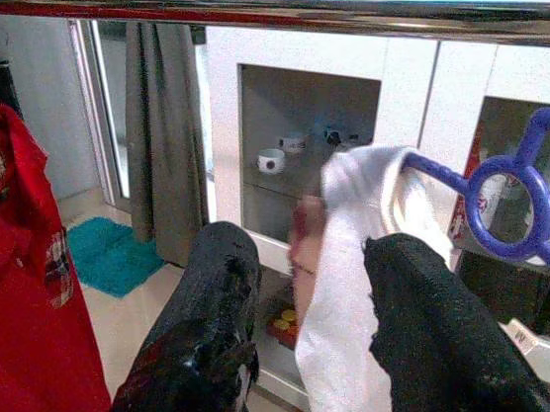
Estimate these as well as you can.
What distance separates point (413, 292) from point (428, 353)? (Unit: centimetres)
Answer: The vector from point (413, 292) to point (428, 353) has a length of 1.1 centimetres.
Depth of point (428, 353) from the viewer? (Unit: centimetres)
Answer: Point (428, 353) appears at a camera distance of 6.8 centimetres.
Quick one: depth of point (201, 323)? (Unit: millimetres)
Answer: The camera is separated from point (201, 323) by 65 millimetres.
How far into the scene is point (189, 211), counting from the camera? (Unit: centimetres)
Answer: Relative to the camera, point (189, 211) sits at a depth of 115.3 centimetres.
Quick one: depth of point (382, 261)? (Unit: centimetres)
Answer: The range from the camera to point (382, 261) is 9.2 centimetres.
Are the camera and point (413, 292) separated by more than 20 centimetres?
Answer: no
